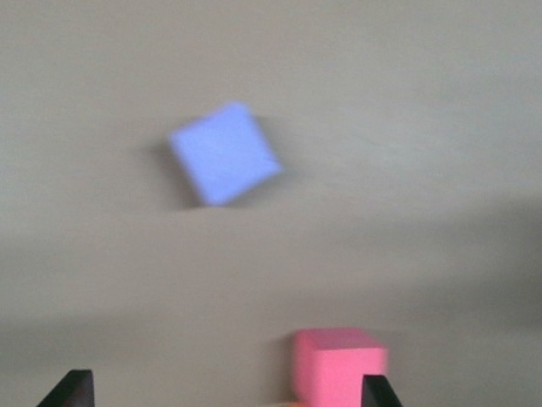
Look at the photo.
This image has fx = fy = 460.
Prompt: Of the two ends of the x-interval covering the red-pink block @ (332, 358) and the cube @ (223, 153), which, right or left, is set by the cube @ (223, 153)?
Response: left

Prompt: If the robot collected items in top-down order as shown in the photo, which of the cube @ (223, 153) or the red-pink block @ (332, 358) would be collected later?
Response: the red-pink block

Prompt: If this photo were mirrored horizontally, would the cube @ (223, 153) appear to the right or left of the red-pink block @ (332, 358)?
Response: right

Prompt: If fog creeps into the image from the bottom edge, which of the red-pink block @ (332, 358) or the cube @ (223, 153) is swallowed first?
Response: the red-pink block

